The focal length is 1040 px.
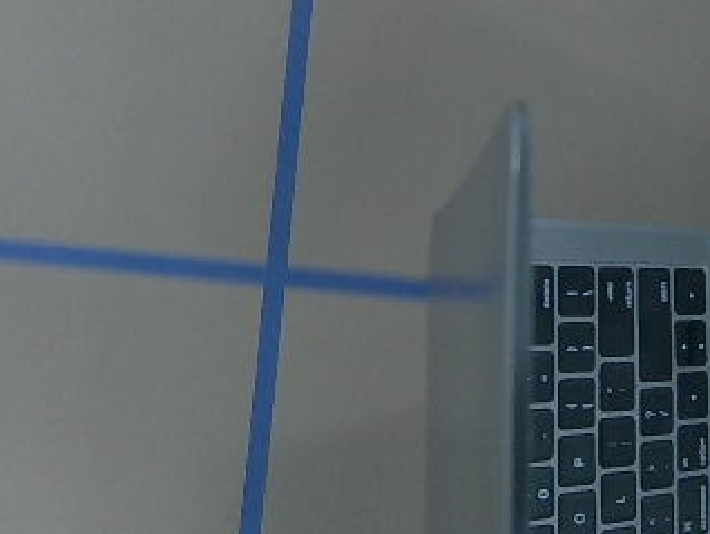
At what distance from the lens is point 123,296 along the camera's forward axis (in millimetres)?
495

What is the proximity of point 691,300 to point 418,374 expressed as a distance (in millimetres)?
130

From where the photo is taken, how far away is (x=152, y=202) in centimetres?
49.6

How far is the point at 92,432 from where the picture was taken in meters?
0.494

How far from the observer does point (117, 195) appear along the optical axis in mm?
498

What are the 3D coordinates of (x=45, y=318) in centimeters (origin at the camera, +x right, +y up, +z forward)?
(-14.5, -2.4, 49.7)

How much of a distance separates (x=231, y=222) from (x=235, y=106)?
55 millimetres

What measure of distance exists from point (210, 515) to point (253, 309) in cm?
9.7

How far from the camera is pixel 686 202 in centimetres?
47.5

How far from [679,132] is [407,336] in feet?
0.523

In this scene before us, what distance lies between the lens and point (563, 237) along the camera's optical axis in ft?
1.331

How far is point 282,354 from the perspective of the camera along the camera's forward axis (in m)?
0.487

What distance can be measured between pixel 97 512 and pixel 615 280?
0.262m

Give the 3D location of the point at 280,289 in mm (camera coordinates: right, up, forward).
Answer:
(-35, -10, 488)

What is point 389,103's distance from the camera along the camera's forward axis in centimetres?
48.8

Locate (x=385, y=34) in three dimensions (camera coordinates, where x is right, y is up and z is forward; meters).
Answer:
(0.014, 0.110, 0.490)

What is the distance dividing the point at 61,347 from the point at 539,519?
24.1 cm

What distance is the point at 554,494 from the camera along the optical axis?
0.386m
